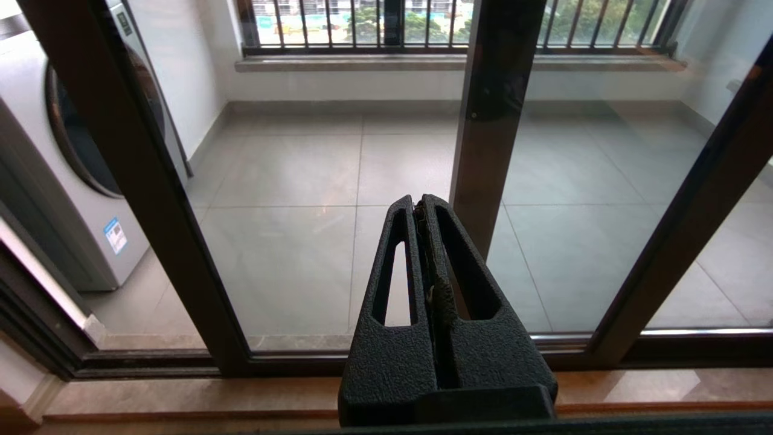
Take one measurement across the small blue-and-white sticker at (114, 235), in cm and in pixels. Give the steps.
True size ≈ 9.2 cm
Edges: (109, 222), (121, 249)
Size in the image = √((121 − 109)² + (249 − 222)²) = 30 px
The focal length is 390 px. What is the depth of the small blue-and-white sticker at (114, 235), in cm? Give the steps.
Distance from the camera = focal length × true size ÷ size in the image = 390 × 9.2 ÷ 30 = 119.6 cm
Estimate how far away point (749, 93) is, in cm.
53.2
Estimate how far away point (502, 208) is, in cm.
70.0
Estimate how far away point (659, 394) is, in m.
1.012
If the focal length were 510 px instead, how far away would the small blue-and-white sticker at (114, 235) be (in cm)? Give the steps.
Distance from the camera = focal length × true size ÷ size in the image = 510 × 9.2 ÷ 30 = 156.4 cm
